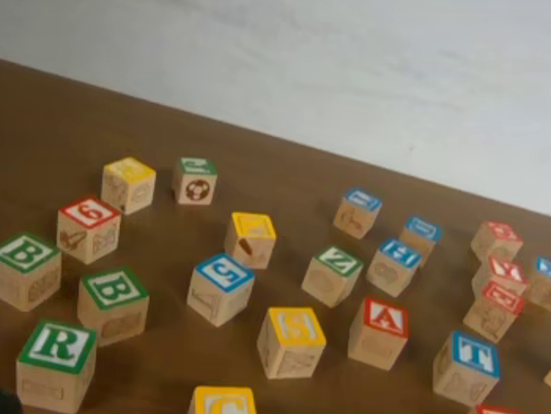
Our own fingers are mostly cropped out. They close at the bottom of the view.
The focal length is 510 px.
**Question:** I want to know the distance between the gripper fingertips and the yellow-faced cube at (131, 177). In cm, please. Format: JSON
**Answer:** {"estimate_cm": 33.1}

